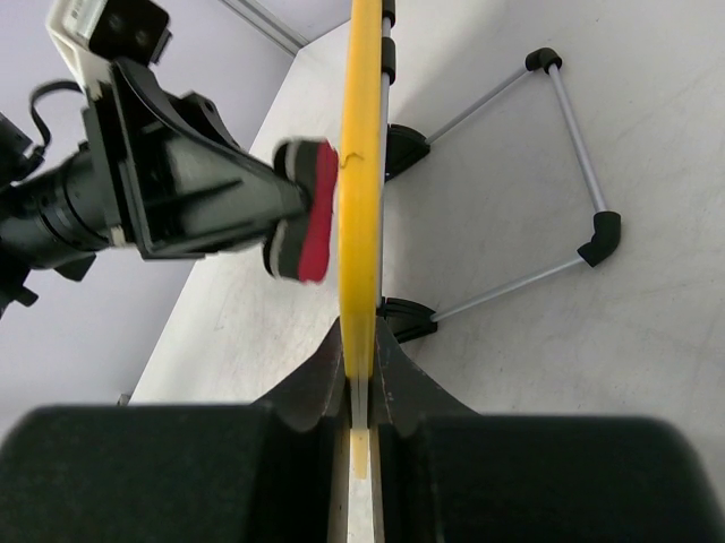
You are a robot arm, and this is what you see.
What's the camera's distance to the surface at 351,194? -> 2.9in
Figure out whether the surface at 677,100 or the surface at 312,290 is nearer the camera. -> The surface at 677,100
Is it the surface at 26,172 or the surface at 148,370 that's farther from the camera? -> The surface at 148,370
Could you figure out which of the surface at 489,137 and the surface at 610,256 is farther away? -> The surface at 489,137
